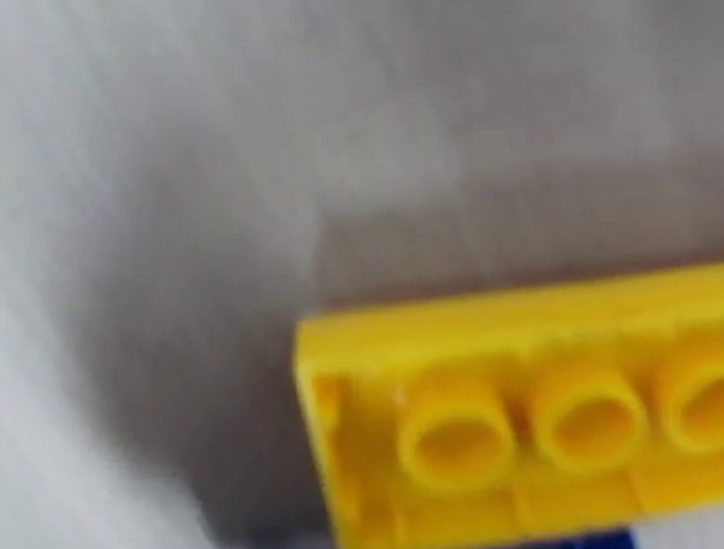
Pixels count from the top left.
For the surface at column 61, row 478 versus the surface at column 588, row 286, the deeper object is the surface at column 61, row 478.
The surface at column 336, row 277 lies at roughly 90 millimeters from the camera.
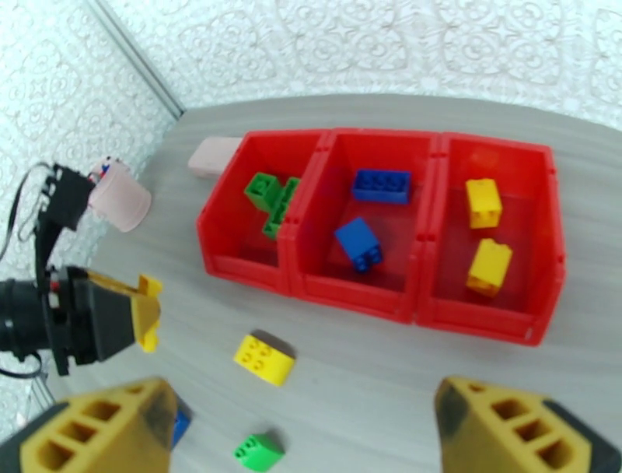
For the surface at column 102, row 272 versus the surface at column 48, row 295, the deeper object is the surface at column 102, row 272.
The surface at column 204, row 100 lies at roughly 680 millimeters from the camera.
